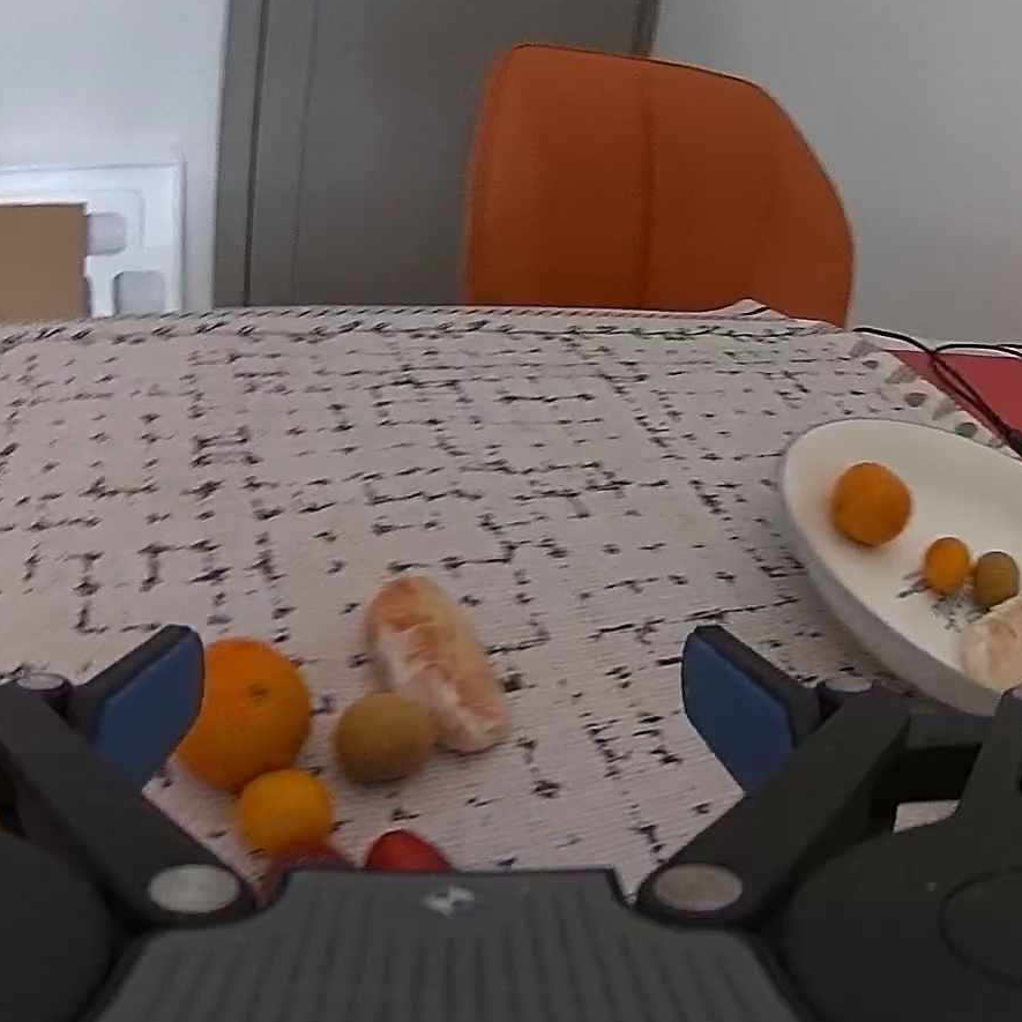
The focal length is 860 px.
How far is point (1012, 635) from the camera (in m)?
0.287
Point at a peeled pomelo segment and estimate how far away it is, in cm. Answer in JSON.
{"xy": [437, 677], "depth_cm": 24.7}
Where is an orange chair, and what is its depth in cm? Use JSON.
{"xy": [654, 195], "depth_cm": 85.7}
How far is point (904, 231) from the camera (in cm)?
110.9
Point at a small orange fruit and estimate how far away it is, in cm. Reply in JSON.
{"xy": [284, 810], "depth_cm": 19.8}
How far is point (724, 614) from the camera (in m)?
0.315
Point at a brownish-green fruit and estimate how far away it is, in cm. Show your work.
Location: (385, 735)
Edge pixels: (333, 747), (433, 728)
Size in the image = √((433 - 333)² + (747 - 728)²) = 102 px
Actual size ≈ 2.8 cm
Distance from the camera = focal length × actual size / size in the image = 860 × 2.8 / 102 = 23.6 cm
